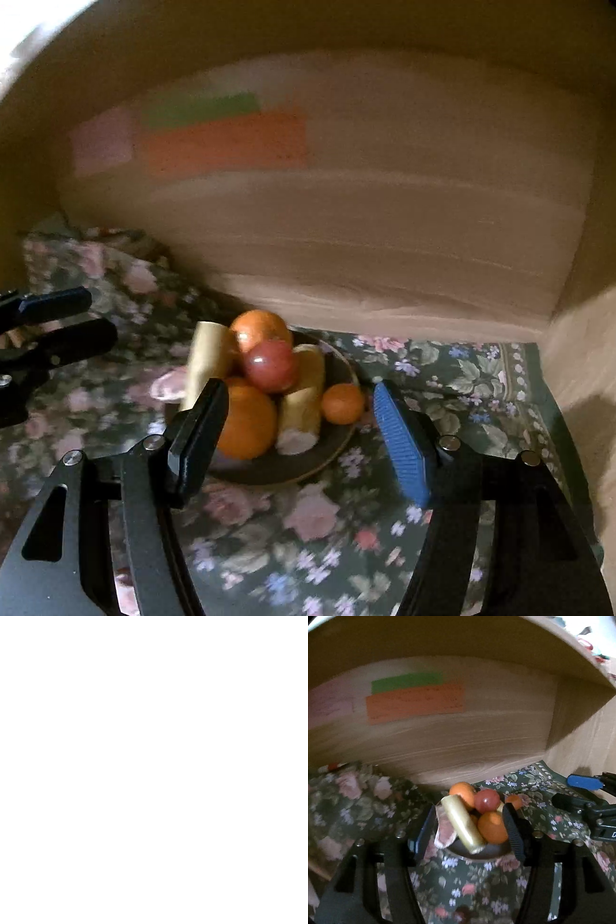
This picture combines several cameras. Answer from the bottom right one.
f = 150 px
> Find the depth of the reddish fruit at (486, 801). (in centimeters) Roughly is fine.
I'd estimate 26 cm.
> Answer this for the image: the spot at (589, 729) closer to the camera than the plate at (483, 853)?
Nope.
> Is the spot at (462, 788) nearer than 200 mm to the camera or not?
Nope.
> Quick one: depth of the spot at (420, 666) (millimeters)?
The spot at (420, 666) sits about 216 mm away.
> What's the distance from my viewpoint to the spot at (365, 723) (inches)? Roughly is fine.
Approximately 9 in.
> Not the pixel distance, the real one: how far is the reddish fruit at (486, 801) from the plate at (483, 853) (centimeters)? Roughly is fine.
Roughly 10 cm in a straight line.
